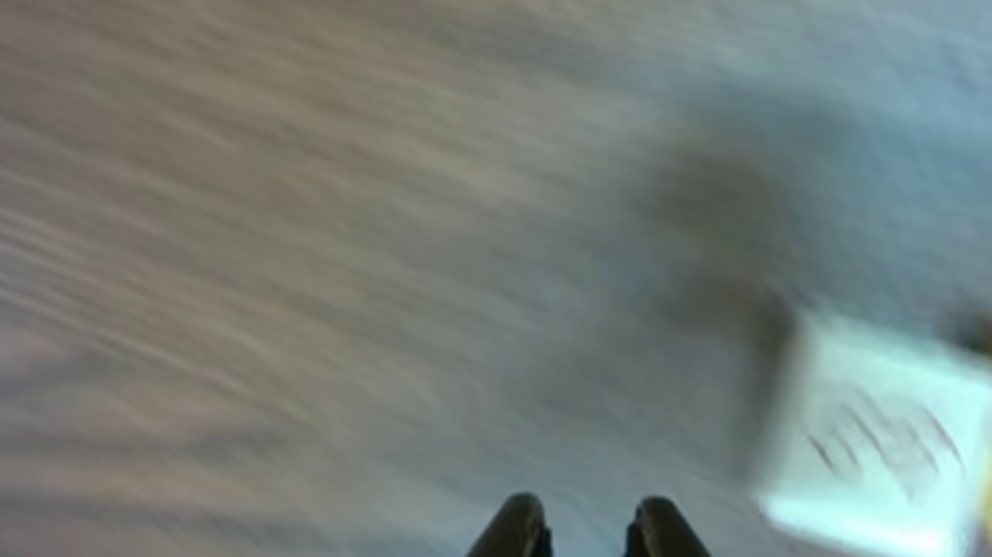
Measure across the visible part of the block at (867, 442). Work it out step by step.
True size ~ 3.1 cm
Endpoints: (774, 416), (988, 478)
Apparent size = sqrt((988 - 774)**2 + (478 - 416)**2) = 223 px
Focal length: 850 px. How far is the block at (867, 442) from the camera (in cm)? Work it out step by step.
Distance = focal length * true size / apparent size = 850 * 3.1 / 223 = 11.8 cm
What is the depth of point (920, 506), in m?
0.122
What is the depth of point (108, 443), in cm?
18.0
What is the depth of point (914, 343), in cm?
15.0
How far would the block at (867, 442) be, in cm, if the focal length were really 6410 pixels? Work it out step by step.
Distance = focal length * true size / apparent size = 6410 * 3.1 / 223 = 89.1 cm
